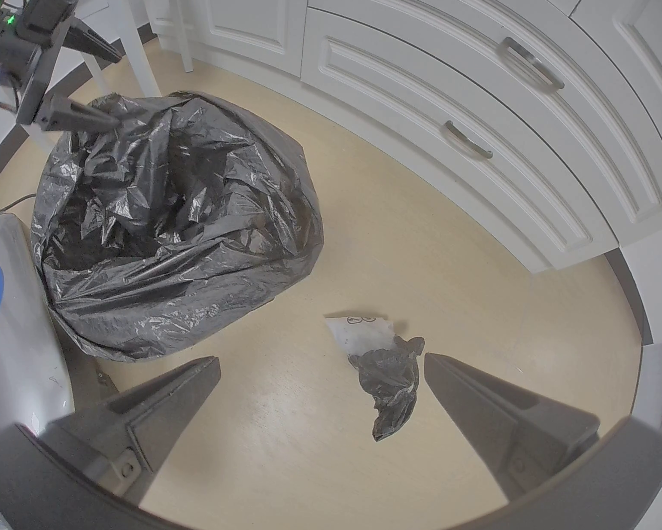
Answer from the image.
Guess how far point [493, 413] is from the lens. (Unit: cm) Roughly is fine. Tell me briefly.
Around 5 centimeters.

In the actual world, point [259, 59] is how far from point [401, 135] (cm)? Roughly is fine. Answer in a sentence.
The distance is about 42 centimeters.

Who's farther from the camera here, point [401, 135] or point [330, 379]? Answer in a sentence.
The farther one is point [401, 135].

